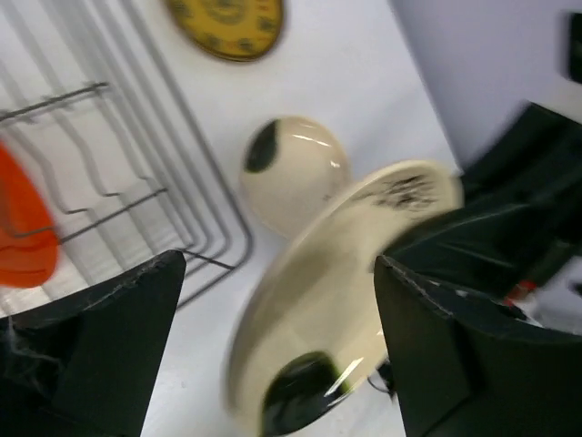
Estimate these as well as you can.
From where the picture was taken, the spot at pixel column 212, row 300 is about 39.1 centimetres away.
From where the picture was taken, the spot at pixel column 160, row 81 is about 36.8 centimetres away.
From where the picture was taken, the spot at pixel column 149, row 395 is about 12.0 centimetres away.
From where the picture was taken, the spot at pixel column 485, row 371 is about 6.4 centimetres away.
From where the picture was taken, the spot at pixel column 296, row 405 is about 18.8 centimetres away.
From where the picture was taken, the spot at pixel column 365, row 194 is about 15.3 centimetres away.
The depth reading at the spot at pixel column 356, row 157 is 49.9 centimetres.
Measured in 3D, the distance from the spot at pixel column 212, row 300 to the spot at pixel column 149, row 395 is 27.5 centimetres.
